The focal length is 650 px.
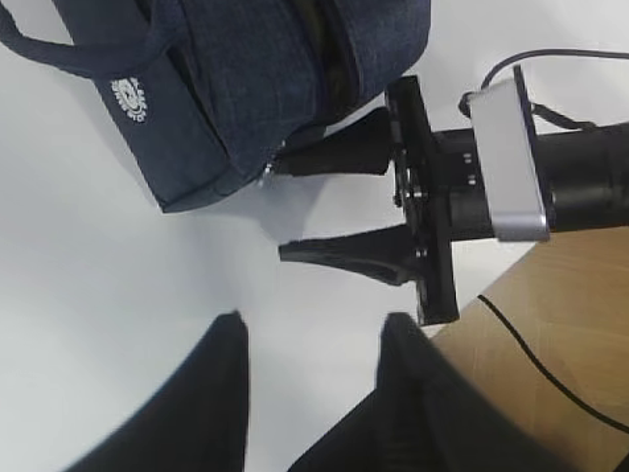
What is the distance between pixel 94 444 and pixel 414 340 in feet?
1.151

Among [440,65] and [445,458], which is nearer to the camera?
[445,458]

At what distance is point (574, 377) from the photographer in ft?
4.150

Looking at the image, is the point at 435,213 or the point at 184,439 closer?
the point at 184,439

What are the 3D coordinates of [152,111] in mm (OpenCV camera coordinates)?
(-85, -65, 335)

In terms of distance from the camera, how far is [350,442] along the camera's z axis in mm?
454

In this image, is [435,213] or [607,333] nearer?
[435,213]

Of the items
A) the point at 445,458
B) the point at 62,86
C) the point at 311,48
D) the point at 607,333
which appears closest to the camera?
the point at 445,458

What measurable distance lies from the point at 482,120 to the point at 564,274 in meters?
1.061

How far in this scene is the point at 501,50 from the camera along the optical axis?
0.515 metres

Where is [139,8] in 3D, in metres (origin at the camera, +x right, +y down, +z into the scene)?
(-0.080, -0.104, 0.290)

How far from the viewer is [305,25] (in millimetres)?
266

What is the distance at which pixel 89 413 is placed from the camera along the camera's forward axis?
0.404 meters

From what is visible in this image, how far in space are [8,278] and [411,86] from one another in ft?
0.863

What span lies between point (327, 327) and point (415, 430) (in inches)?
14.44

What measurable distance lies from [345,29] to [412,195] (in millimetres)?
86

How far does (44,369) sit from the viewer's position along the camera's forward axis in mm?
397

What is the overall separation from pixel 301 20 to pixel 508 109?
0.099 metres

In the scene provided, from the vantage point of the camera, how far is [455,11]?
1.650 feet

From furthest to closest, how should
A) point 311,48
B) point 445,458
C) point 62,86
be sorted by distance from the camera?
1. point 62,86
2. point 311,48
3. point 445,458

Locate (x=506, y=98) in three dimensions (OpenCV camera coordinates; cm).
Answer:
(8.5, -6.1, 28.6)

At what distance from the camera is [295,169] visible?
0.370 m

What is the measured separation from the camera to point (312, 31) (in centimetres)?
26.7
